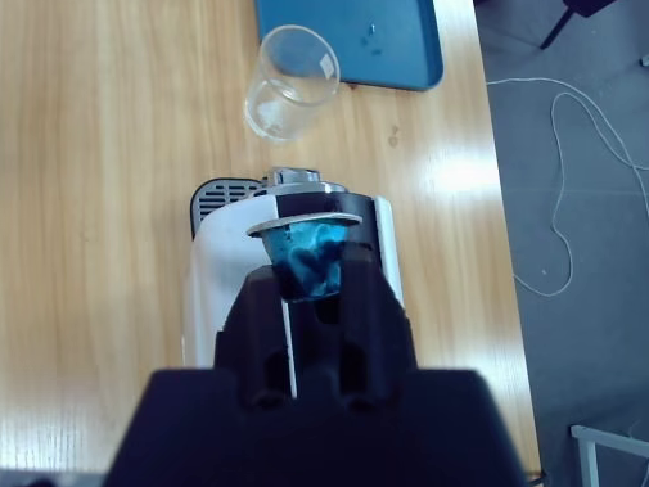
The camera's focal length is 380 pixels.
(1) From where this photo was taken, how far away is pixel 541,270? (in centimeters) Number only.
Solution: 163.3
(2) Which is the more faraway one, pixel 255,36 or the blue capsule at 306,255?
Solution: pixel 255,36
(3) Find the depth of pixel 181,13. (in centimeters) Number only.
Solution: 39.5
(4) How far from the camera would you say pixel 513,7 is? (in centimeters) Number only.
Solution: 186.5
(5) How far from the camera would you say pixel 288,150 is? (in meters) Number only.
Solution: 0.414
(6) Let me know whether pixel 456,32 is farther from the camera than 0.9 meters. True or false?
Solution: false
